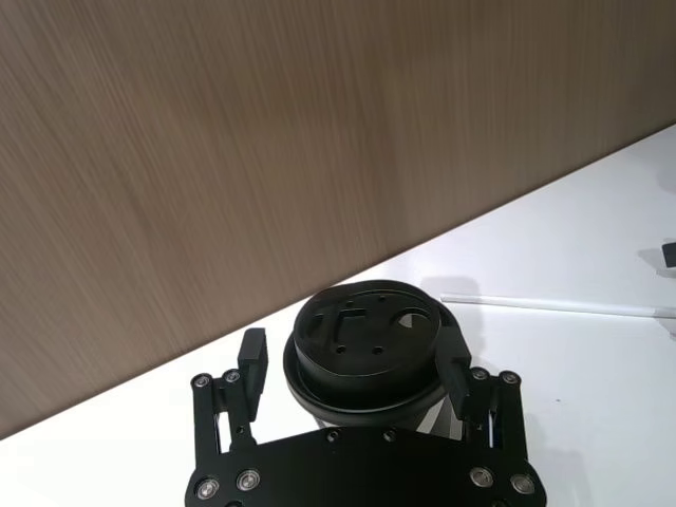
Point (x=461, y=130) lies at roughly forty-three centimetres from the camera.
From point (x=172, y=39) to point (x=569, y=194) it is forty-five centimetres.
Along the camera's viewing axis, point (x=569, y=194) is forty-nine centimetres out.
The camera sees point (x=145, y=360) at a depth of thirty-seven centimetres.
